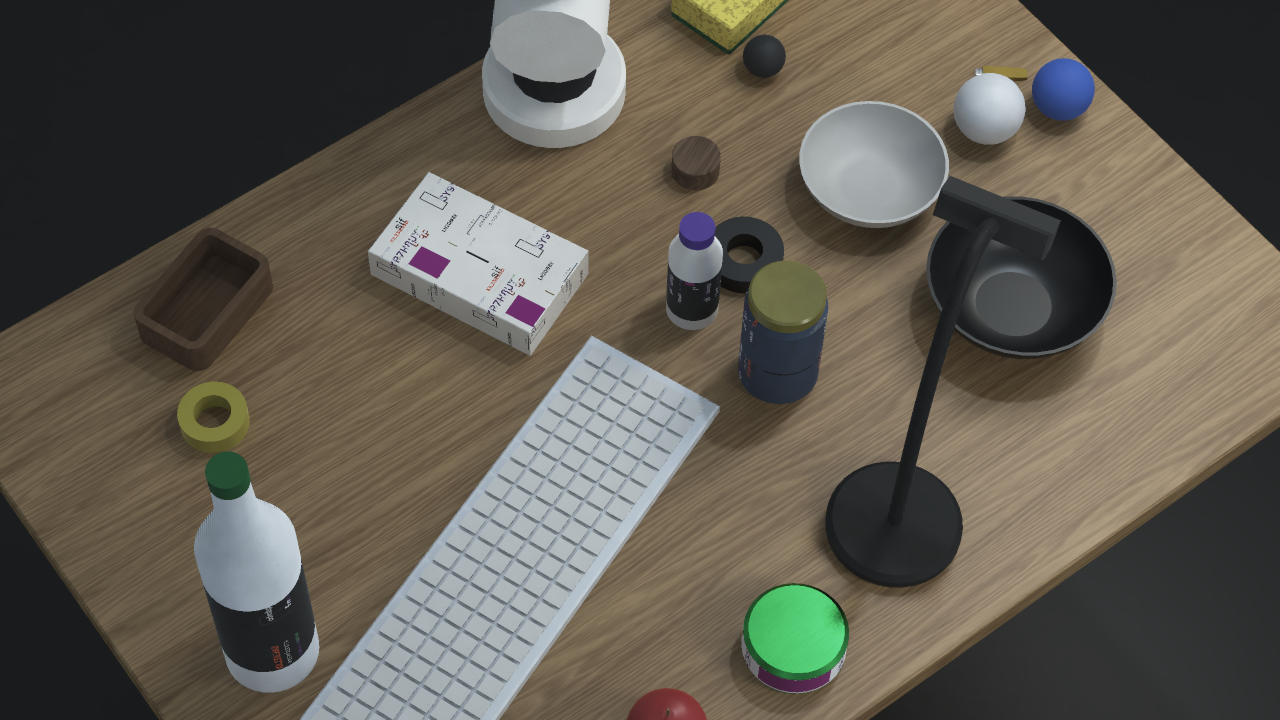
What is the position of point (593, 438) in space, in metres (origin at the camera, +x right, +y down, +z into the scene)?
(-0.039, 0.066, 2.128)

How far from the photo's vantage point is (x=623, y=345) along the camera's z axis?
86.44 inches

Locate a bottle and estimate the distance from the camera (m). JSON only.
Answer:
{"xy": [694, 273], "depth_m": 2.129}

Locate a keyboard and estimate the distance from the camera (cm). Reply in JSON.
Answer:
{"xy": [523, 547], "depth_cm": 207.7}

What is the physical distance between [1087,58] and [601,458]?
137.6 centimetres

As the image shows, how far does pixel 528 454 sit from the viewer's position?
2.12 m

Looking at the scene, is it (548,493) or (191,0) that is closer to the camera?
(548,493)

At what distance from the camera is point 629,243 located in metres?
2.25

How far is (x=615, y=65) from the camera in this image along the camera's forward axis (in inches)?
90.93

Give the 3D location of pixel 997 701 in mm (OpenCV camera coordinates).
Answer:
(395, 377, 2792)

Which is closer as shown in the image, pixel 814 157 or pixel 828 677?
pixel 828 677

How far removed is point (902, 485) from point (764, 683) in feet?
0.64

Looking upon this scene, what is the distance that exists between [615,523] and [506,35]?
0.44 metres

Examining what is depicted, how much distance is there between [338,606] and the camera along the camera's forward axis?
206.2 cm

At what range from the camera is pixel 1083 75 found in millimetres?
2290

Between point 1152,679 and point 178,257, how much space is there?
4.040ft

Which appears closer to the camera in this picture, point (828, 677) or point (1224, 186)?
point (828, 677)

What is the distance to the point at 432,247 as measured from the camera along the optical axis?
2.20 meters

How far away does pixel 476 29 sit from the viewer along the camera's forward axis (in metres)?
3.27
